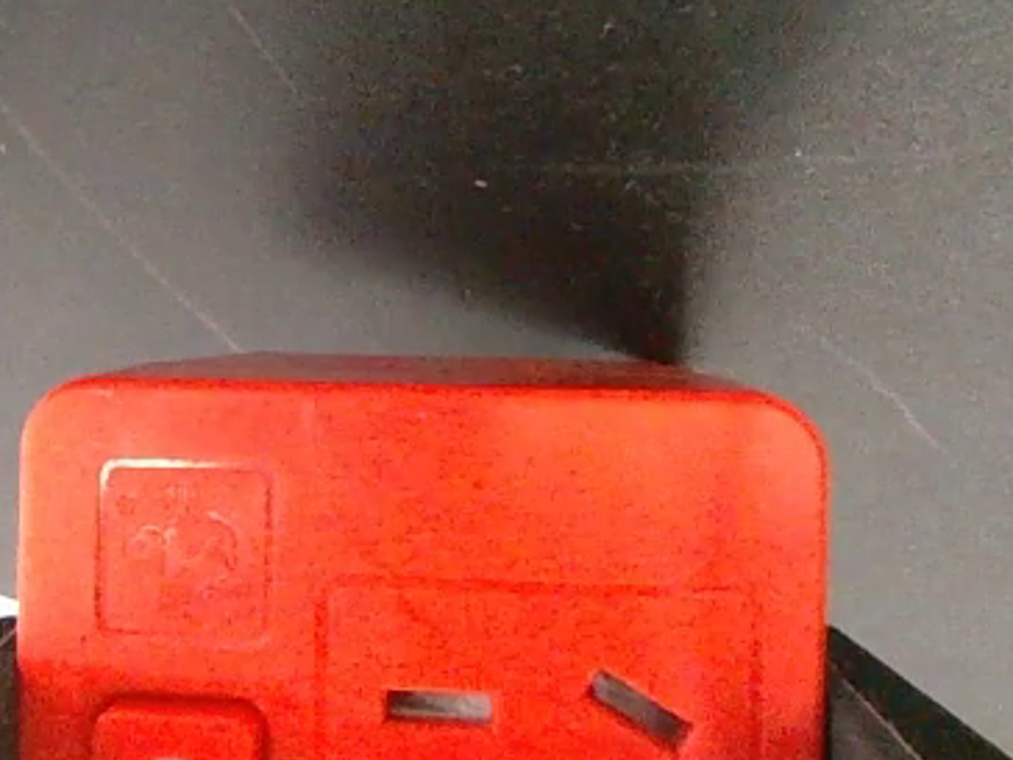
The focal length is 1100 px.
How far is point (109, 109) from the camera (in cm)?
12.5
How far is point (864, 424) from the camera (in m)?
0.135
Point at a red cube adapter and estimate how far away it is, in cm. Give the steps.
Pixel: (418, 652)
Endpoints: (20, 658), (822, 658)
Apparent size = 822 - 20 = 802 px
Real size: about 5.7 cm
Distance from the camera = focal length * real size / apparent size = 1100 * 5.7 / 802 = 7.8 cm
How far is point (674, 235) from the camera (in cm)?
11.6
